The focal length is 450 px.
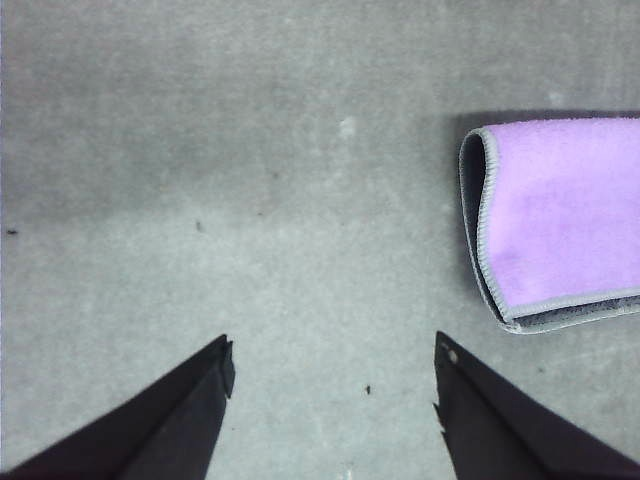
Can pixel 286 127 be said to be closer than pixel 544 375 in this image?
Yes

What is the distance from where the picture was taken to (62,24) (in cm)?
18.7

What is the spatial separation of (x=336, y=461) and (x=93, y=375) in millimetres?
131

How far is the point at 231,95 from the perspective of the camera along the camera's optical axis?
0.21 m

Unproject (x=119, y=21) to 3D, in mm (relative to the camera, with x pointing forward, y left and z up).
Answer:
(193, 90, 92)

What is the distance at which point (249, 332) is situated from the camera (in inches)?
8.86

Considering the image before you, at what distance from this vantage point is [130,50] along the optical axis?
0.642ft

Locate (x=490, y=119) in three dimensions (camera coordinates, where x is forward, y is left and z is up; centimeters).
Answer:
(25.1, -8.7, 6.6)

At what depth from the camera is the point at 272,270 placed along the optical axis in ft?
0.74

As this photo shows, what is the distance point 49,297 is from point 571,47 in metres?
0.30

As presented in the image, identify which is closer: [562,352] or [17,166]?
[17,166]

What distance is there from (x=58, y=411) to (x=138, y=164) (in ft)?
0.38

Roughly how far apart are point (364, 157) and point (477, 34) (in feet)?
0.30

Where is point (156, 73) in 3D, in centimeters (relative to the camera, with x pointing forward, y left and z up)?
(20.0, 7.7, 7.2)

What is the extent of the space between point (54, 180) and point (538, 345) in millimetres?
273

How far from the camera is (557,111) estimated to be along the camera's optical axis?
26.3 centimetres

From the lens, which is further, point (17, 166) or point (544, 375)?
point (544, 375)

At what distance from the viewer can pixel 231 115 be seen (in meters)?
0.21

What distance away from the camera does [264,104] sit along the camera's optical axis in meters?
0.21

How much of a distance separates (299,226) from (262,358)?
0.226 feet

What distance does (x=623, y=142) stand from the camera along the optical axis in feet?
0.84

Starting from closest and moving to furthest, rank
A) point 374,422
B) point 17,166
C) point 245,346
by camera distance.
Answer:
point 17,166 → point 245,346 → point 374,422

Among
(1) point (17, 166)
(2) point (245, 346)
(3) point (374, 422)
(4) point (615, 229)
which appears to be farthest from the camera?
(4) point (615, 229)
